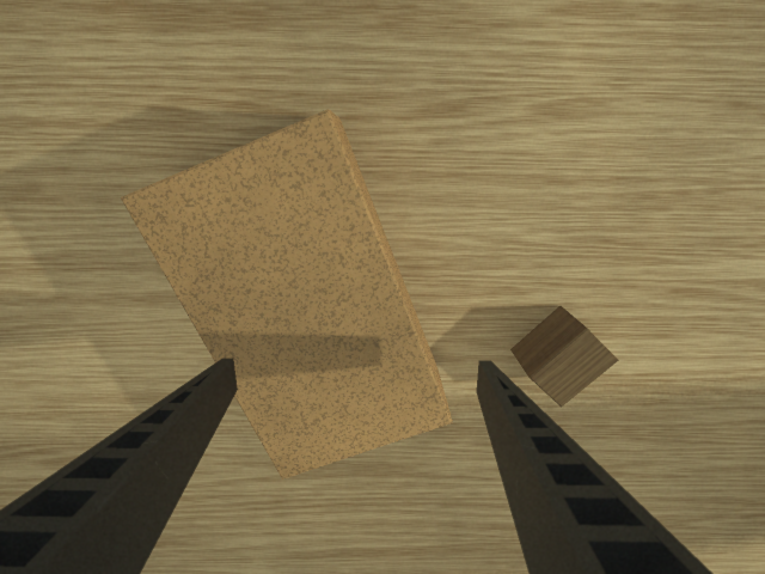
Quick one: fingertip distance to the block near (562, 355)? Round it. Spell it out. Eight centimetres
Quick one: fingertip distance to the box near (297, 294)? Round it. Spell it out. Three centimetres
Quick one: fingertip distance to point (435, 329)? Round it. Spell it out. Seven centimetres
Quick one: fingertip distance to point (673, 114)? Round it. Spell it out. Fifteen centimetres
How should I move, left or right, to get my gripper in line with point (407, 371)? Right
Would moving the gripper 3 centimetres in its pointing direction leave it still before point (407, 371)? No
